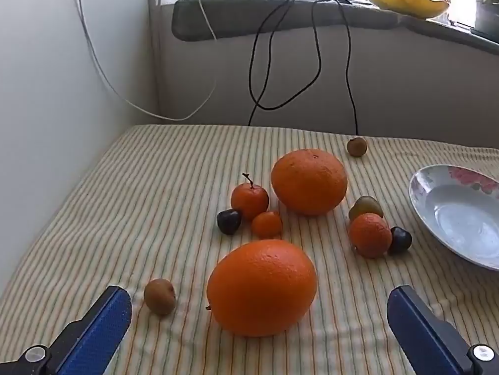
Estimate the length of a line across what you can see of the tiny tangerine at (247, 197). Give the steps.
Actual span: about 3.6 cm
Edge pixels: (235, 187), (264, 211)
Span in pixels = sqrt((264 - 235)^2 + (211 - 187)^2) = 38 px
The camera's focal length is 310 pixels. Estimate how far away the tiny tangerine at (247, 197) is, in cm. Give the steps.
Depth = focal length * actual span / span in pixels = 310 * 3.6 / 38 = 29.4 cm
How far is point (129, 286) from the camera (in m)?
0.228
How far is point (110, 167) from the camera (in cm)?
36.3
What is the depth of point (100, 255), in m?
0.251
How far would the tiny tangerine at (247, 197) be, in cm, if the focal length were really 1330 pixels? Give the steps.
Depth = focal length * actual span / span in pixels = 1330 * 3.6 / 38 = 126.0 cm
